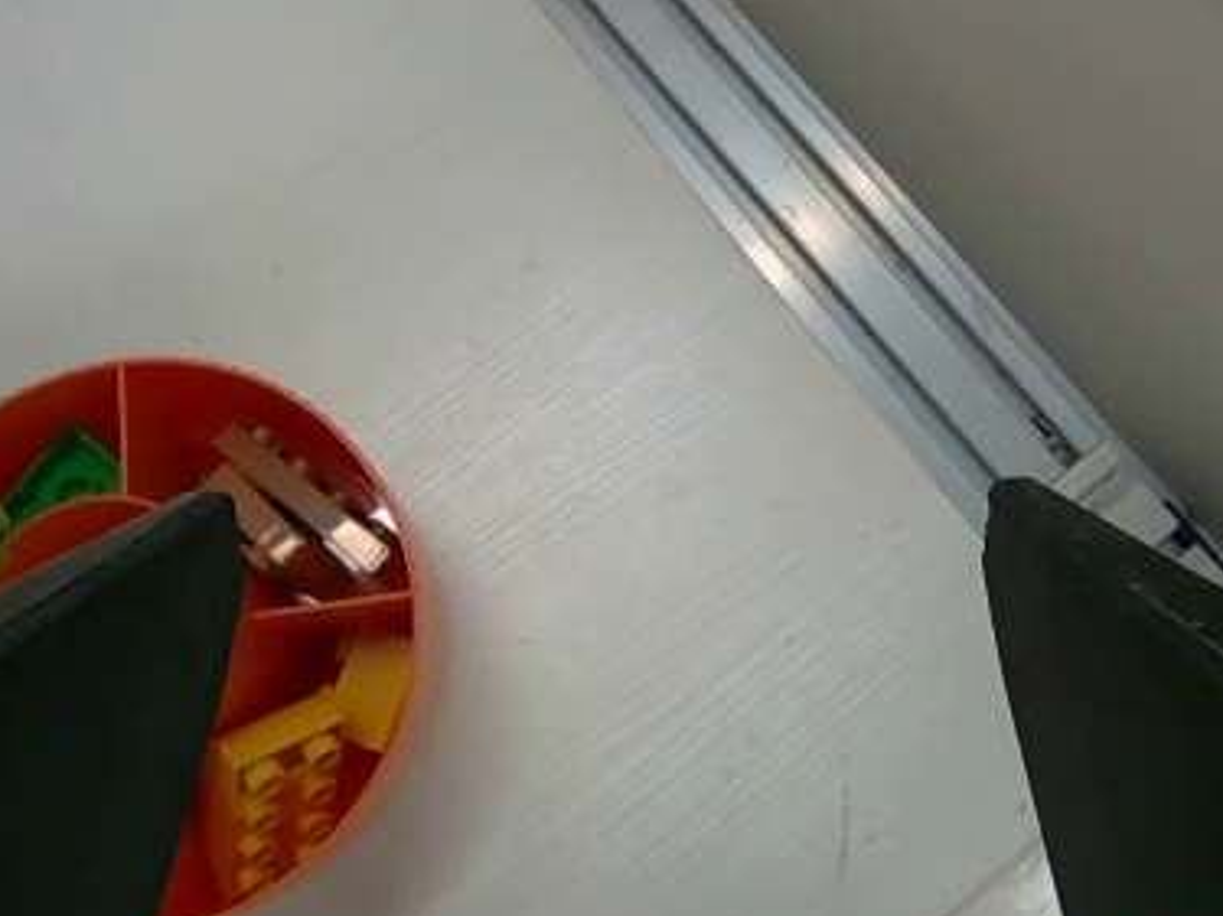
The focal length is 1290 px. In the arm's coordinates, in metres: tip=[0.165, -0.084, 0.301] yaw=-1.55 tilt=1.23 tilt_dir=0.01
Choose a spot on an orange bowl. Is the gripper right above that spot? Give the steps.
Orange bowl: at (151, 409)
Where the gripper would land: (619, 711)
Offset right in the image ~ -0.130 m
Offset up in the image ~ 0.075 m
Image right, in the arm's axes = (cos(yaw), sin(yaw)) = (cos(-1.55), sin(-1.55)) = (0.021, -1.000)
Image up, in the arm's axes = (-sin(yaw), cos(yaw)) = (1.000, 0.021)
Move = offset right * image right + offset up * image up = -0.130 * (0.021, -1.000) + 0.075 * (1.000, 0.021) = (0.072, 0.132) m
New position = tip + move = (0.165, -0.084) + (0.072, 0.132) = (0.237, 0.048) m
Length of the move = sqrt(0.072**2 + 0.132**2) = 0.150 m
Lined up (within 0.02 m)? 0.150 >= 0.02, so no
